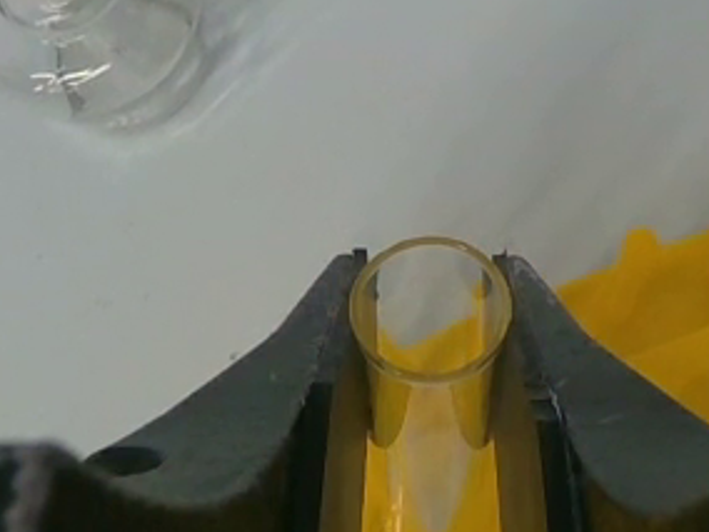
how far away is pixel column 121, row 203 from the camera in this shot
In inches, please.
About 13.1 inches from the camera.

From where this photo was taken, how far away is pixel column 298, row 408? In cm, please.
Looks like 9.1 centimetres.

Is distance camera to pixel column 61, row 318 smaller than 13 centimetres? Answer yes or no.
No

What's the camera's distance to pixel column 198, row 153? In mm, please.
333 millimetres from the camera.

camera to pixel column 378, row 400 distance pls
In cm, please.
12.9 centimetres from the camera.

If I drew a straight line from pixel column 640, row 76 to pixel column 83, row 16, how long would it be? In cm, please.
Roughly 17.6 centimetres in a straight line.

